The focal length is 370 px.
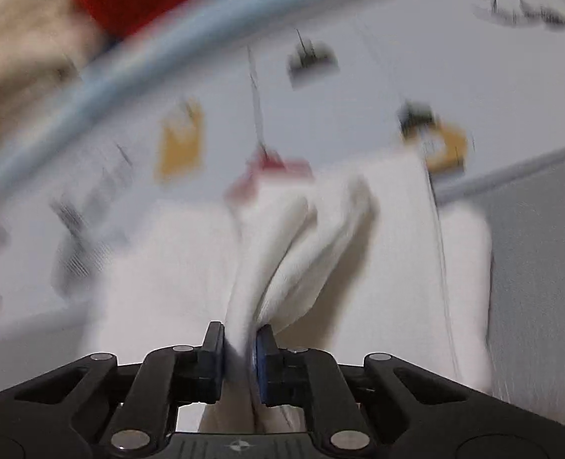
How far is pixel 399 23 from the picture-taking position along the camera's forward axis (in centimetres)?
35.8

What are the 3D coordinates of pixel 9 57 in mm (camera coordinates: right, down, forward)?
(-620, -417, 631)

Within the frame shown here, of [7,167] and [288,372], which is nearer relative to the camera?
[288,372]

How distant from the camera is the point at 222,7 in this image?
55.5cm

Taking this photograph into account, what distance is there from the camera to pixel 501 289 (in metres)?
0.188

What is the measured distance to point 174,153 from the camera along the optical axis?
1.334 feet

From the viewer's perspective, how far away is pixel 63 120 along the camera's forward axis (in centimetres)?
63.7

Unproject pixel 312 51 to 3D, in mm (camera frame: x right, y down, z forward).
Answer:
(38, -205, 397)

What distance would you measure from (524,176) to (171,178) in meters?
0.329

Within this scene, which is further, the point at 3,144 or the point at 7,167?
the point at 3,144

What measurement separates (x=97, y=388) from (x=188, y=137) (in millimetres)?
377

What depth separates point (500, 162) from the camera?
0.750 ft

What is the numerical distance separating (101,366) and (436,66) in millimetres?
344

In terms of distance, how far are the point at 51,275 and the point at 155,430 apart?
0.435 meters

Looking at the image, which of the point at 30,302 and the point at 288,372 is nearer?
the point at 288,372

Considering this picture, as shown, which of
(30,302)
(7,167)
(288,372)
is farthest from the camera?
(7,167)

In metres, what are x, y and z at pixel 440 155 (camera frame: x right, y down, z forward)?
(0.117, -0.054, 0.255)

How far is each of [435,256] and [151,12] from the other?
75.2cm

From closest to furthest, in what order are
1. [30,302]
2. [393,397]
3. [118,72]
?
[393,397]
[30,302]
[118,72]

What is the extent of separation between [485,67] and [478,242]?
0.191 metres

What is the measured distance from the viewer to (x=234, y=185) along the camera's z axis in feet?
1.095

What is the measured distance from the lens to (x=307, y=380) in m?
0.083

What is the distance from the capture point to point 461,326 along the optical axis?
0.161 meters
